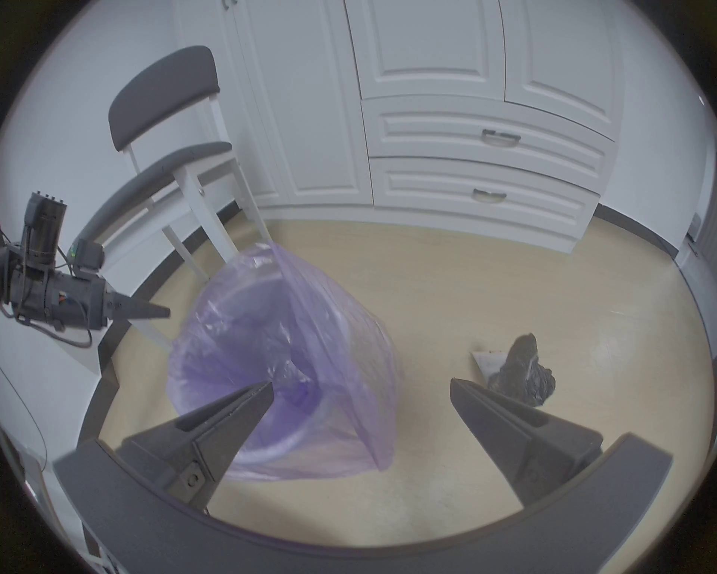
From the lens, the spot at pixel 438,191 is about 0.574 metres away.
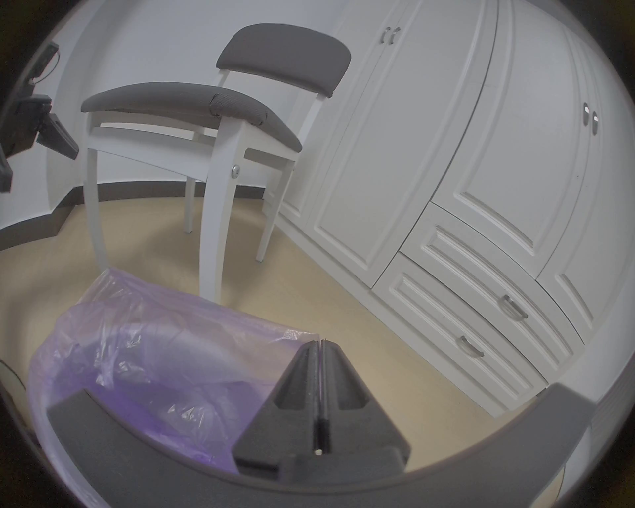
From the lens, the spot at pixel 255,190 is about 1.122 metres away.
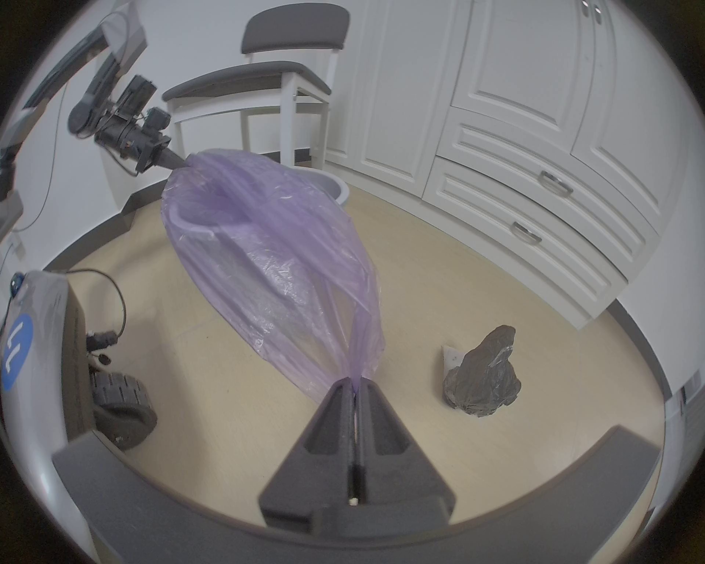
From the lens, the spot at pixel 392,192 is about 0.799 metres away.
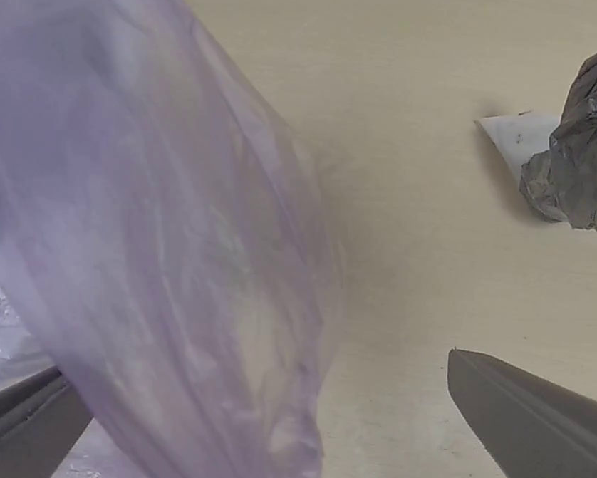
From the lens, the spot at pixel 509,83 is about 0.342 metres away.
